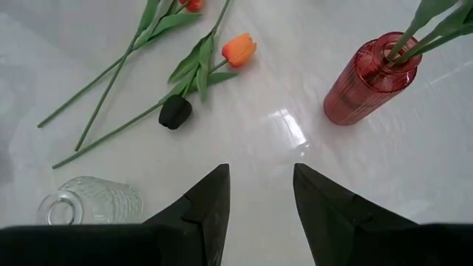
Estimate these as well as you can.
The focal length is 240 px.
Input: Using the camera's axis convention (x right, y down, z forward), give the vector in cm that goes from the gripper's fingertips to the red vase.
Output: (10.4, -6.5, 9.5)
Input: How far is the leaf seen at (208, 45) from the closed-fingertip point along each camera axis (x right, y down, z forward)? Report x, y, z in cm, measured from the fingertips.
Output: (-5.4, -14.1, 21.9)
